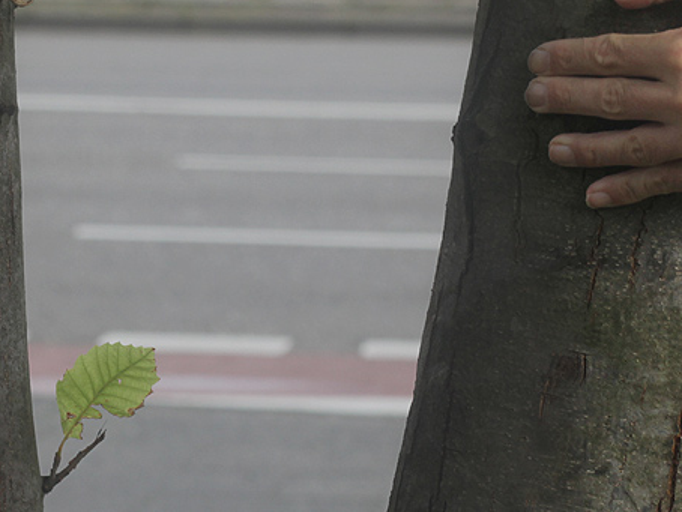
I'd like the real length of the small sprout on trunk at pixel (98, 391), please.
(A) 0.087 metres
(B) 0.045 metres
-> (A) 0.087 metres
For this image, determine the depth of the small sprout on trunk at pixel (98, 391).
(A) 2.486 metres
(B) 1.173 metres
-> (B) 1.173 metres
